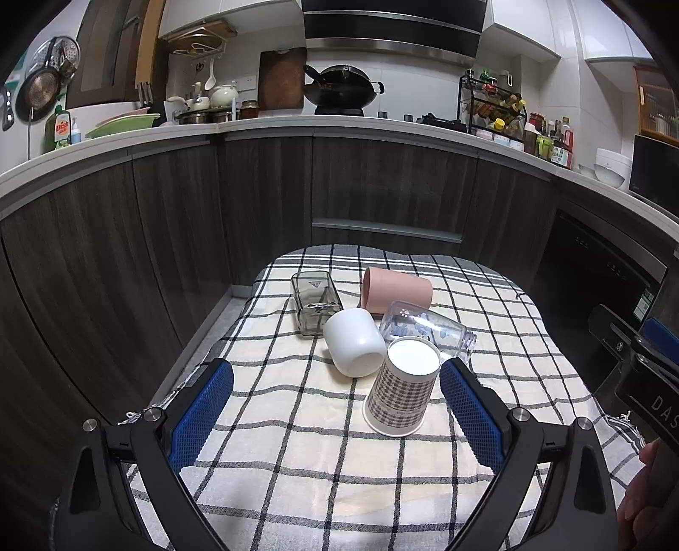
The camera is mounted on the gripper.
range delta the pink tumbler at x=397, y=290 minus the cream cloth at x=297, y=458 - 172 mm
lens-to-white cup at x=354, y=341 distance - 285 mm
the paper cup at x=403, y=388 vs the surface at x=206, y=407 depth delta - 132 mm
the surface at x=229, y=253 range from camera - 1081 mm
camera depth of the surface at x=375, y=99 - 1123 mm
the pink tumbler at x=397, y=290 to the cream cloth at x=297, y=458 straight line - 269 mm
